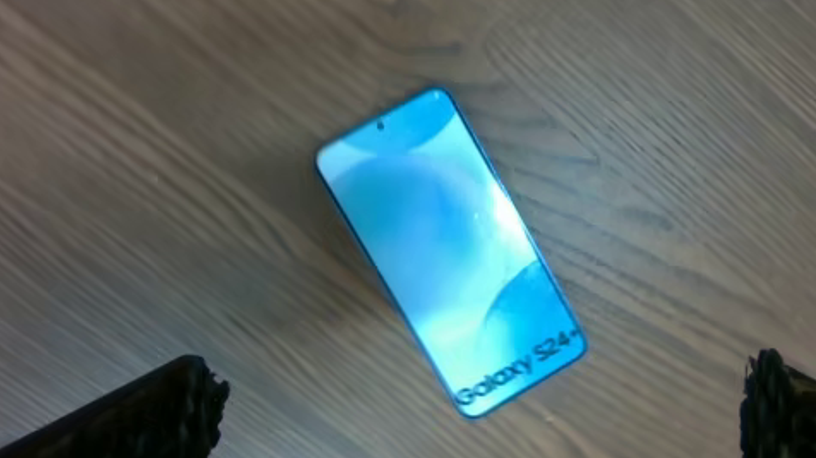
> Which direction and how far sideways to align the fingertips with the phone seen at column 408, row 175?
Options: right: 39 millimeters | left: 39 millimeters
left: 39 millimeters
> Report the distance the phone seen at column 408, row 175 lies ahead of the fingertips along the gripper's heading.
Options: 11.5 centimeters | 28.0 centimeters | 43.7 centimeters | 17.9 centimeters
17.9 centimeters
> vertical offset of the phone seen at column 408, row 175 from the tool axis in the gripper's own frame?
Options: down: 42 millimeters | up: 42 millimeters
down: 42 millimeters
